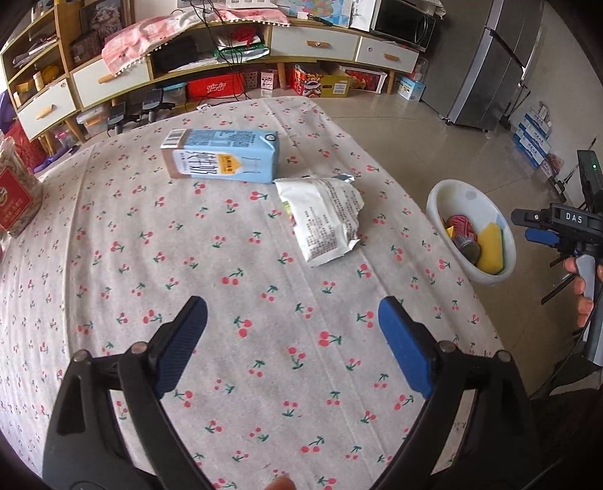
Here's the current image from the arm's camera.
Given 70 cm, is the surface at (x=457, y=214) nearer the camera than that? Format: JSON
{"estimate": true}

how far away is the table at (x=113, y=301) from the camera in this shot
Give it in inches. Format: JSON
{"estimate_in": 6.1}

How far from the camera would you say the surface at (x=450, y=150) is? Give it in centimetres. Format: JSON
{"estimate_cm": 96.8}

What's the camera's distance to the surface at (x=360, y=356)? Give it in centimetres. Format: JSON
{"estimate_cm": 15.7}

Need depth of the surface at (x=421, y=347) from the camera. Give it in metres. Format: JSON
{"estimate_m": 0.068}

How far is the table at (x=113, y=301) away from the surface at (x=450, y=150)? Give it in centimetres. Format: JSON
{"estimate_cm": 139.5}

